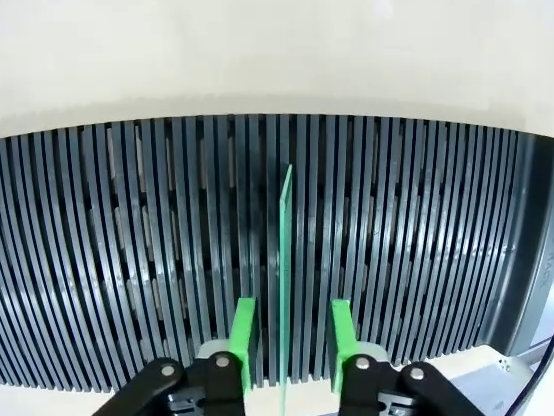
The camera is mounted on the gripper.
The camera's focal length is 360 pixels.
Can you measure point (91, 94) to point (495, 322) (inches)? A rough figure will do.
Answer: roughly 13 in
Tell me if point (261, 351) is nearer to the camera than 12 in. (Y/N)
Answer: Y
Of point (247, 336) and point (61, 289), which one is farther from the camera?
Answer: point (61, 289)
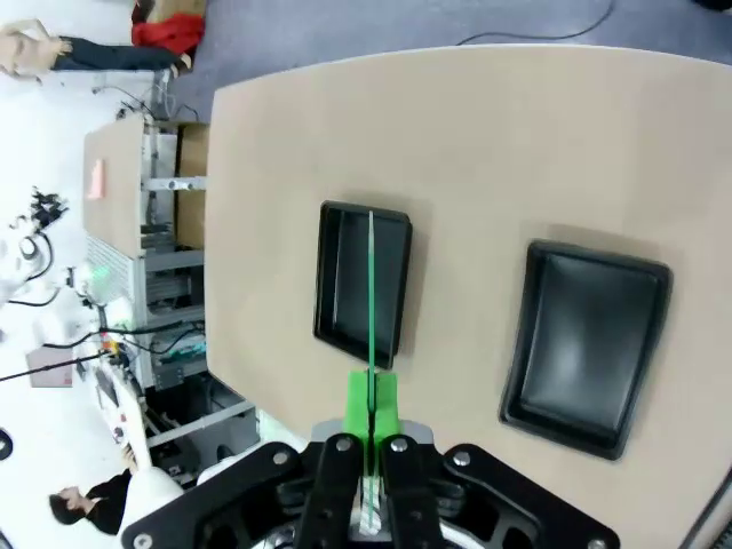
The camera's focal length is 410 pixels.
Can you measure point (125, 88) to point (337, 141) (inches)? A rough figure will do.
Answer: roughly 118 in
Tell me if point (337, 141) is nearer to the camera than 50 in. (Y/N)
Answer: Y
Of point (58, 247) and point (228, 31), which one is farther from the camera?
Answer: point (58, 247)
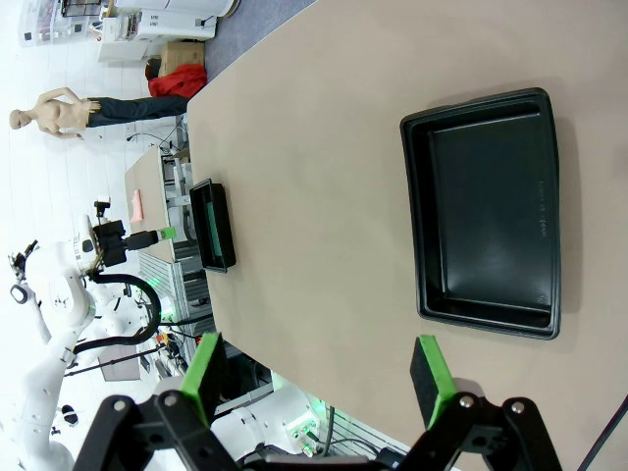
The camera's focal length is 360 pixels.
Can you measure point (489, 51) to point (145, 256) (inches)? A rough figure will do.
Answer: roughly 91 in
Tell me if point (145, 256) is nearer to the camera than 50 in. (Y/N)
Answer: N
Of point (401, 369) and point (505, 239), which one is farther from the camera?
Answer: point (401, 369)
